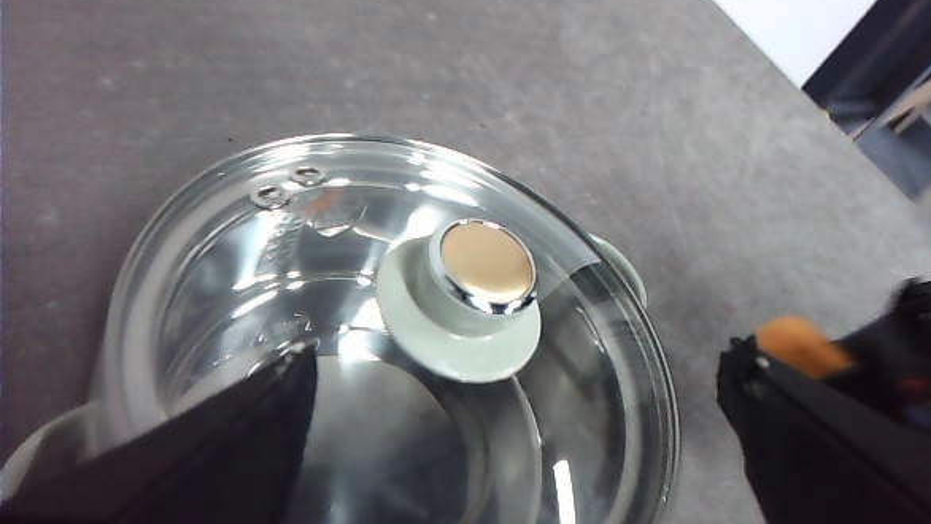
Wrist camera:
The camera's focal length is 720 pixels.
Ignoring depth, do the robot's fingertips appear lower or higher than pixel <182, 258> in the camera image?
lower
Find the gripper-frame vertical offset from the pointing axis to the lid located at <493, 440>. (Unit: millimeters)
down 180
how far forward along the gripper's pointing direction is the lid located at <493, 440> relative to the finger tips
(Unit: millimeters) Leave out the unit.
213
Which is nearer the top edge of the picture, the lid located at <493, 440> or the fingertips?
the fingertips
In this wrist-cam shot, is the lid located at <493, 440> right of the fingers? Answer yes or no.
no
